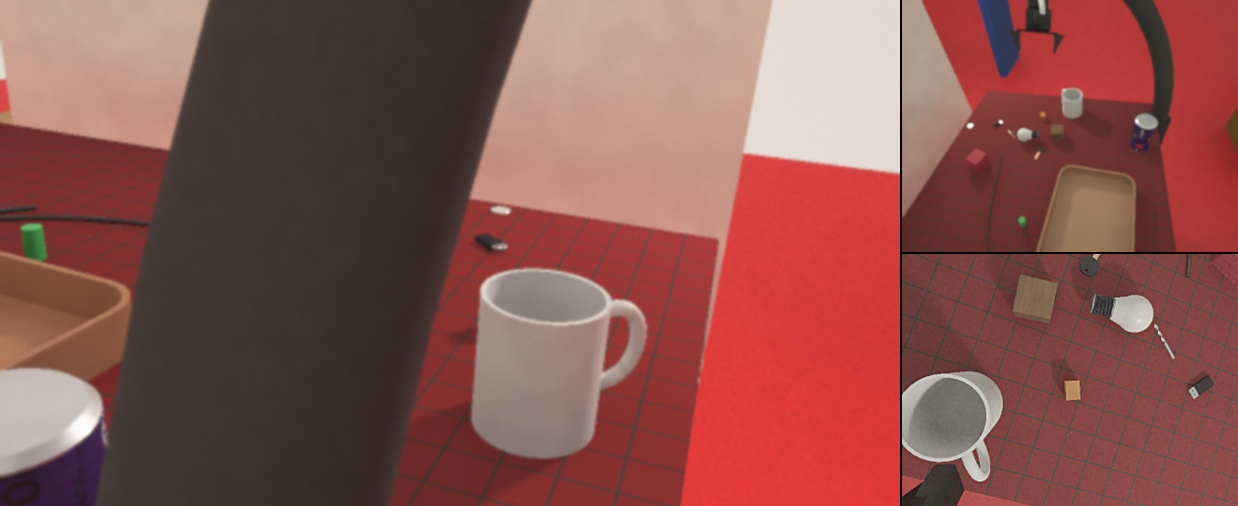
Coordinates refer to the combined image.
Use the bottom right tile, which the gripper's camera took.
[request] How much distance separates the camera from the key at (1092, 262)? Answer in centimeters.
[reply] About 36.9 centimeters from the camera.
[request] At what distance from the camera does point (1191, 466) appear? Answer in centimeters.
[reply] I'd say 39.9 centimeters.
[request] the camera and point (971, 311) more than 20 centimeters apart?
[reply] yes
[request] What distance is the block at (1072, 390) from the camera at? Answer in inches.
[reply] I'd say 14.1 inches.
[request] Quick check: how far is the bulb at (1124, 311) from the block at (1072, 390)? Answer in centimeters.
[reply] I'd say 11.0 centimeters.
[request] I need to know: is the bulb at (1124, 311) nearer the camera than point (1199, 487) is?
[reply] yes
